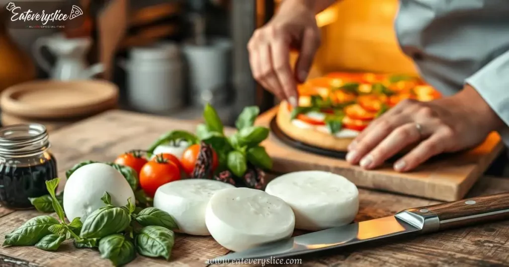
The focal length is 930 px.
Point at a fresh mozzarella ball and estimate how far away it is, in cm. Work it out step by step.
Pixel: (317, 198)
Endpoints: (267, 184), (358, 209)
Size in pixels = √((358 - 267)² + (209 - 184)²) = 94 px
Real size ≈ 9.9 cm
Depth = focal length · real size / size in pixels = 930 · 9.9 / 94 = 97.9 cm
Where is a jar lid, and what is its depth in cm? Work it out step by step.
Pixel: (155, 52)
Endpoints: (129, 54), (178, 49)
Size in pixels = √((178 - 129)² + (54 - 49)²) = 49 px
Real size ≈ 10.3 cm
Depth = focal length · real size / size in pixels = 930 · 10.3 / 49 = 195.5 cm
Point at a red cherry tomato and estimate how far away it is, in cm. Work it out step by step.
Pixel: (157, 175)
Endpoints: (140, 185), (176, 164)
Size in pixels = √((176 - 140)² + (185 - 164)²) = 42 px
Real size ≈ 4.6 cm
Depth = focal length · real size / size in pixels = 930 · 4.6 / 42 = 101.9 cm
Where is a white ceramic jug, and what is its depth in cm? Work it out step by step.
Pixel: (66, 57)
Endpoints: (34, 44), (102, 72)
Size in pixels = √((102 - 34)² + (72 - 44)²) = 74 px
Real size ≈ 13.8 cm
Depth = focal length · real size / size in pixels = 930 · 13.8 / 74 = 173.4 cm
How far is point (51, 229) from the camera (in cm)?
93.3
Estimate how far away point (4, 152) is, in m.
0.994
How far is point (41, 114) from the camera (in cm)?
137.7
